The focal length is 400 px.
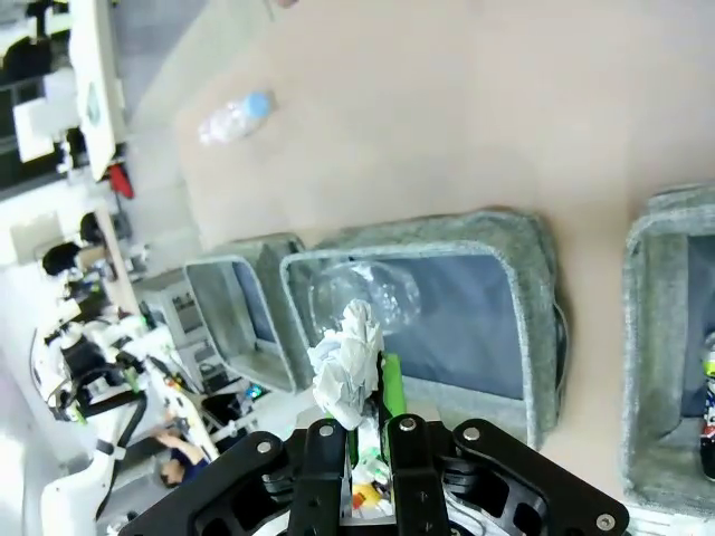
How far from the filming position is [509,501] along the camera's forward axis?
0.287 feet

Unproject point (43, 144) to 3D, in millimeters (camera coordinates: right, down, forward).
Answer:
(-3541, -1519, 3490)

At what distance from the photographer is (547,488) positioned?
0.259 ft

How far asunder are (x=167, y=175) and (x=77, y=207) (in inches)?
105.37

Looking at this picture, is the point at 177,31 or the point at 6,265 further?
the point at 6,265

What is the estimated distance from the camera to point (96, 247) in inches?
77.51

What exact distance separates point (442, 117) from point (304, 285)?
246 mm

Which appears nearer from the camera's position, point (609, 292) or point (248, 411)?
point (609, 292)

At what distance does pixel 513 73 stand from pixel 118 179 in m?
5.111

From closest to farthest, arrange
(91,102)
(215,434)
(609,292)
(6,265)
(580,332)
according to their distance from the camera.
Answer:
(609,292) < (580,332) < (91,102) < (215,434) < (6,265)

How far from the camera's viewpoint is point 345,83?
0.404 m

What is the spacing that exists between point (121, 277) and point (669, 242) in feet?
7.360

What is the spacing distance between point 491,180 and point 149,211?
4426 millimetres

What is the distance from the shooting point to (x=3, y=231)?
13.291ft

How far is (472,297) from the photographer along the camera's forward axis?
384mm

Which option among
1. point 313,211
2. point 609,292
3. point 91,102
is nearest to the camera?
point 609,292

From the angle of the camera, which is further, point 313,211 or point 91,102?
point 91,102

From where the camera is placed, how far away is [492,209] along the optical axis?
1.115 feet

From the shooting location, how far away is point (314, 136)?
0.472 m

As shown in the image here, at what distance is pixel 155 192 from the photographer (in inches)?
144.23

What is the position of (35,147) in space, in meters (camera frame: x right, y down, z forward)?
(-3.624, -1.478, 3.439)

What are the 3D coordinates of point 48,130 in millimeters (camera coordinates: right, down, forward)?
(-3355, -1624, 3360)

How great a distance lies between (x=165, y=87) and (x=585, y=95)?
3334mm
